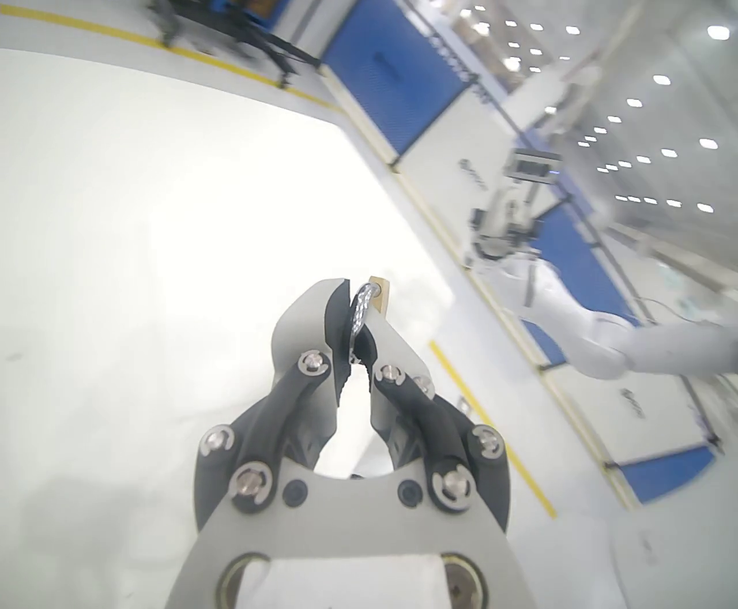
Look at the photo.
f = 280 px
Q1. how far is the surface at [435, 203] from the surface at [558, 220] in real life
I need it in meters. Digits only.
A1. 1.21

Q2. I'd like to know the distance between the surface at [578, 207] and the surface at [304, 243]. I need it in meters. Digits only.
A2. 3.05

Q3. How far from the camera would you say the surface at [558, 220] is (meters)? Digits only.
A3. 2.57

